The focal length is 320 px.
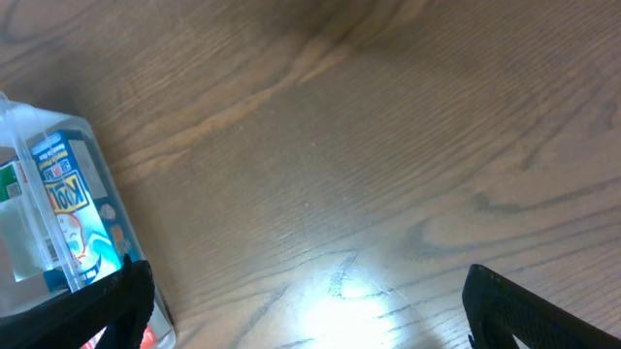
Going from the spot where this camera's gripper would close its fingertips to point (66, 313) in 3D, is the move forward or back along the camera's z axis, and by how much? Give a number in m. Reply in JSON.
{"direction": "back", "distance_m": 0.027}

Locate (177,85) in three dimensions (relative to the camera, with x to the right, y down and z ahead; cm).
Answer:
(-14.6, -9.8, 35.0)

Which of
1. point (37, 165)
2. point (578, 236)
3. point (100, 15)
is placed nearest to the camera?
point (578, 236)

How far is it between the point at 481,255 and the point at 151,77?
1.302 ft

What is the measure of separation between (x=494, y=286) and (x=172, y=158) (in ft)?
1.12

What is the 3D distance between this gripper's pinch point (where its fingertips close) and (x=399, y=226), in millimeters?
239

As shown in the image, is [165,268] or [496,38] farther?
[165,268]

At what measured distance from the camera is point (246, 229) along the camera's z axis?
34.2cm

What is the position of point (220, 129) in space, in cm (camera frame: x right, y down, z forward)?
(-9.5, -4.8, 34.3)

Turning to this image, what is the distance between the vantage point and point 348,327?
327 millimetres

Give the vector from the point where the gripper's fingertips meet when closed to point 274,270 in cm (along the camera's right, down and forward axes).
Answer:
(-3.6, 7.0, 24.4)

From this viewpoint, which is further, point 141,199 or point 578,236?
point 141,199

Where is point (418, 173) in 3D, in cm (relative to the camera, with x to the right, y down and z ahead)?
(10.9, 0.0, 31.0)

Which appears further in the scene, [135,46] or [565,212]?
[135,46]

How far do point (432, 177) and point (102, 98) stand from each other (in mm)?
380

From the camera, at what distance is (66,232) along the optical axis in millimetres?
340

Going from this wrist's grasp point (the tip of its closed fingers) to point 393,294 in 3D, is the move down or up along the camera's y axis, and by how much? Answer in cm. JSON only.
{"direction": "down", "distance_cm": 8.8}

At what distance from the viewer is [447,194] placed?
0.31m

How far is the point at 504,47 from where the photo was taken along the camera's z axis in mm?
292

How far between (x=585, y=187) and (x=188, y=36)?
42.3 centimetres

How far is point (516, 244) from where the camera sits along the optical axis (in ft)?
0.97

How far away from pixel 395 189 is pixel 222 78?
217 millimetres

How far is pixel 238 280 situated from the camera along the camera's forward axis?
0.35 metres

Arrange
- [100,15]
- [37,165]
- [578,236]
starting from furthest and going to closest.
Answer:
[100,15] > [37,165] > [578,236]

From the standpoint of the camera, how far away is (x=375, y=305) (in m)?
0.32

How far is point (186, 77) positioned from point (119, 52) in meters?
0.09

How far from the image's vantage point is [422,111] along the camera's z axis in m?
0.31
